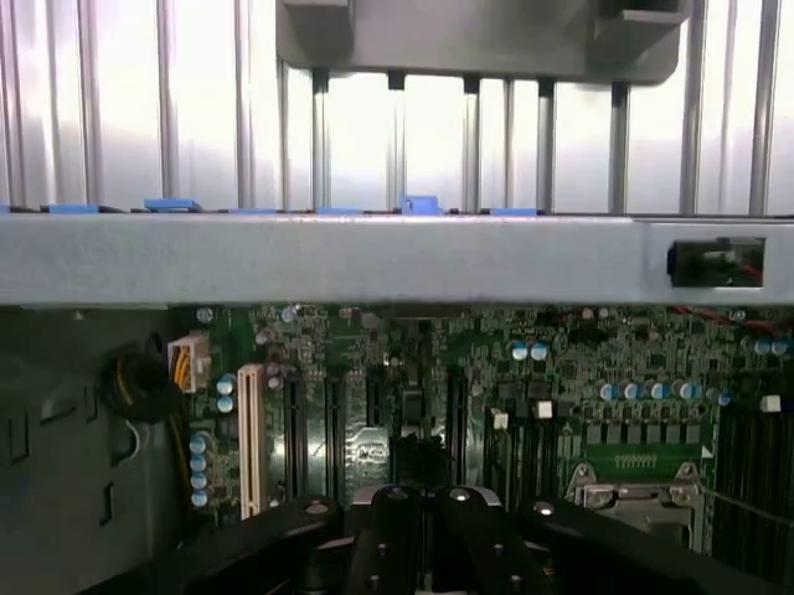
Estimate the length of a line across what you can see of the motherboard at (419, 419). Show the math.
Real span ≈ 27.3 cm
Edges: (190, 412), (718, 430)
Span in pixels = √((718 − 190)² + (430 − 412)²) = 528 px
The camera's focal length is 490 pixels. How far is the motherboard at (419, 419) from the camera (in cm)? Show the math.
Distance = focal length × real span / span in pixels = 490 × 27.3 / 528 = 25.3 cm
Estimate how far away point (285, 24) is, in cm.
24.3
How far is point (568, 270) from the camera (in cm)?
9.4
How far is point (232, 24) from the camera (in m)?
0.25
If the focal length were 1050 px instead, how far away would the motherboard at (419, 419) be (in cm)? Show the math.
Distance = focal length × real span / span in pixels = 1050 × 27.3 / 528 = 54.3 cm
